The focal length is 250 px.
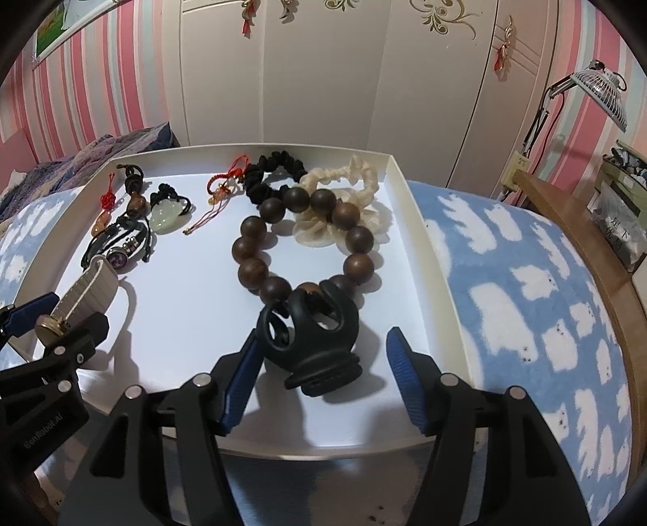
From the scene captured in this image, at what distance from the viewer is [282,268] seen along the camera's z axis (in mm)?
168

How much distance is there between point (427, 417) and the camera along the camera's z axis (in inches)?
2.44

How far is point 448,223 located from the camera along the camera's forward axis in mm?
219

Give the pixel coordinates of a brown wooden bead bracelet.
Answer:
[259, 239]

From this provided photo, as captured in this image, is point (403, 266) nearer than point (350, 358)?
No

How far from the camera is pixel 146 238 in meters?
0.164

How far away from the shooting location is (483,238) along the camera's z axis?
21.1 centimetres

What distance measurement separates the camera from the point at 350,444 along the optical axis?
0.336ft

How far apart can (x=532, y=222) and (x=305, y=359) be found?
353 mm

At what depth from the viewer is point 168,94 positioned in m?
0.639

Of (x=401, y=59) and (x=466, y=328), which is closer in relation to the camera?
(x=466, y=328)

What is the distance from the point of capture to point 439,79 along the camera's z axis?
64.6 cm

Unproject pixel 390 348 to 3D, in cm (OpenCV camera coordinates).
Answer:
(3.2, 3.9, 11.2)

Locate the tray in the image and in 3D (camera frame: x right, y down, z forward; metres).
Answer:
(408, 226), at (0.067, -0.031, 0.188)

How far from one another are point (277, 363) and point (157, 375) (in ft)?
0.257

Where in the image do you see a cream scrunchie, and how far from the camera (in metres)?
(354, 195), 0.176 metres

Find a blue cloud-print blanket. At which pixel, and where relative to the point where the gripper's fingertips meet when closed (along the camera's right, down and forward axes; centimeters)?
(525, 308), offset (17.3, 0.0, 3.1)

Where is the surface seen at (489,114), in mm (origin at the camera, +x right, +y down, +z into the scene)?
(682, -626, 712)

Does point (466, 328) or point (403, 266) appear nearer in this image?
point (466, 328)

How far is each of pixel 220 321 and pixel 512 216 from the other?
343 mm

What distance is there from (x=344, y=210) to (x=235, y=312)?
9.7 centimetres
